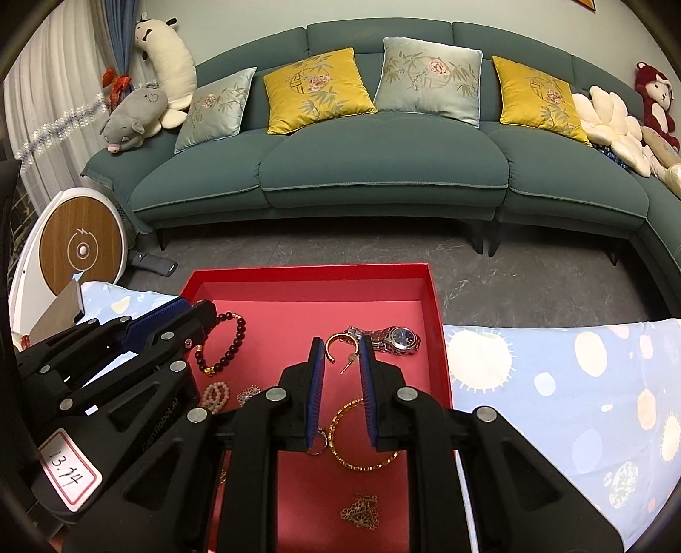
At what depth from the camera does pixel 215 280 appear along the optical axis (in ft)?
0.84

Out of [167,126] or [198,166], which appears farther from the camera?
[167,126]

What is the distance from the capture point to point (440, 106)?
76.5 centimetres

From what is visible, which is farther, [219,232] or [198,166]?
[219,232]

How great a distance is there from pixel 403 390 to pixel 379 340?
0.438 ft

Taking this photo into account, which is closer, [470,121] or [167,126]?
[470,121]

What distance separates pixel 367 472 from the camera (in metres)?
0.15

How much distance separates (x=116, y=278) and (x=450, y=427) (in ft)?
4.39

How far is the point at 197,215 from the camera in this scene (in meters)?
0.84

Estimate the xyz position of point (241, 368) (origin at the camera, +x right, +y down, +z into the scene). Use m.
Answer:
(-0.093, 0.086, 0.220)

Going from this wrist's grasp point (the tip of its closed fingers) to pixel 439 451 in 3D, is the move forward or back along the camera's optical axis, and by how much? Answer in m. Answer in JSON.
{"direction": "back", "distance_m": 0.077}

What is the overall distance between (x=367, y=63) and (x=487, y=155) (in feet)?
2.40

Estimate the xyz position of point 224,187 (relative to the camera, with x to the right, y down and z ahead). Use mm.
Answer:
(-363, -275, 730)

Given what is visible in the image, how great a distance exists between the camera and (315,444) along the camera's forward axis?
0.546ft

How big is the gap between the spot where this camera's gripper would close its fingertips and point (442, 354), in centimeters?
7.6

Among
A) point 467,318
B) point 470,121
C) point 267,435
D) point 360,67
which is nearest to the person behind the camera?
point 267,435

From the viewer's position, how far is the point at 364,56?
0.87 metres

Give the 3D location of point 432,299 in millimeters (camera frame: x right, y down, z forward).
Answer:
(73, 19, 200)

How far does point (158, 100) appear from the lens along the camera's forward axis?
834mm

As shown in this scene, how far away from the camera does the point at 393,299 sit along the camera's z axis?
0.822 ft

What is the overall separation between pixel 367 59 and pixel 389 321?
1184 mm

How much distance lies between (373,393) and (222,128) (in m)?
1.19

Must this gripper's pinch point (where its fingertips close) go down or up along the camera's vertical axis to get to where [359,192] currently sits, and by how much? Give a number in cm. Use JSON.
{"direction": "up", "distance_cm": 25.5}

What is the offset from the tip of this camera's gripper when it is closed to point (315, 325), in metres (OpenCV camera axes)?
(-0.025, 0.011, 0.117)

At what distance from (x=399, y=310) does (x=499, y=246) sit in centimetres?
81.3

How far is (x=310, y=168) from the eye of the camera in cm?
66.4

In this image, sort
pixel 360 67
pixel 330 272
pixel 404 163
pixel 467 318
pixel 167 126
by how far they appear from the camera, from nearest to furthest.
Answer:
pixel 330 272 < pixel 404 163 < pixel 467 318 < pixel 360 67 < pixel 167 126
